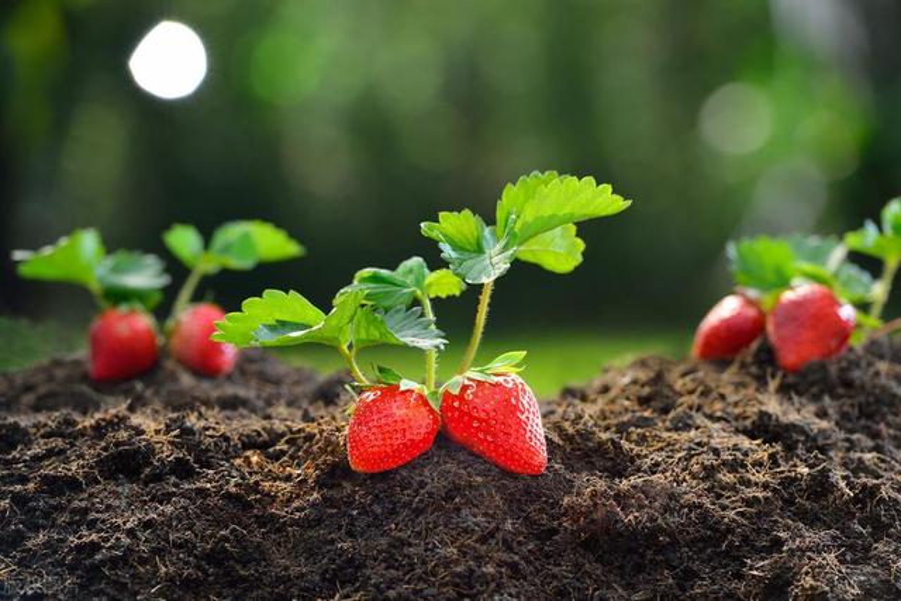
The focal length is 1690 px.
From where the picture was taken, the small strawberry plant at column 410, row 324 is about 22 inches away.
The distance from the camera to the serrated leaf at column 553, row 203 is 22 inches.
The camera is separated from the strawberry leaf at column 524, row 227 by 22 inches.
